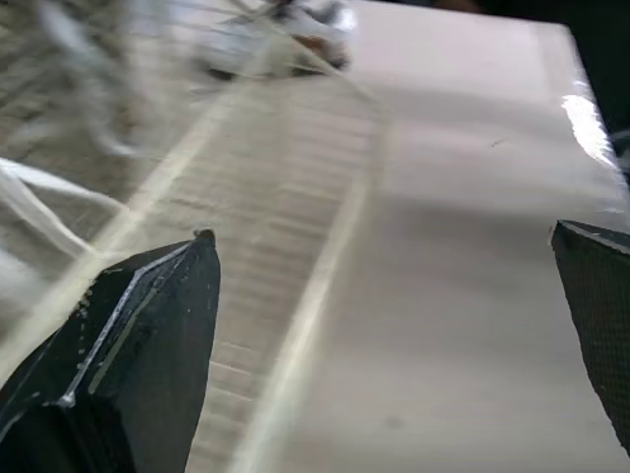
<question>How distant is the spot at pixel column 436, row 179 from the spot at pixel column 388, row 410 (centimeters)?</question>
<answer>About 21.0 centimeters, straight-line.</answer>
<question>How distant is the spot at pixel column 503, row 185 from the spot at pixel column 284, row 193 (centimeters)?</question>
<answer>About 18.4 centimeters, straight-line.</answer>
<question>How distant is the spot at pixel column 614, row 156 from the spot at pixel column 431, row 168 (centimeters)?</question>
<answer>About 17.9 centimeters, straight-line.</answer>
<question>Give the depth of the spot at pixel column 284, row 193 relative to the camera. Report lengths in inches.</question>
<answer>15.2 inches.</answer>
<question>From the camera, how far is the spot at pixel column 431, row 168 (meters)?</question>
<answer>It's 0.421 meters away.</answer>
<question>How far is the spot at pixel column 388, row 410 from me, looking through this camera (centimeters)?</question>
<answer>27.2 centimeters or so.</answer>
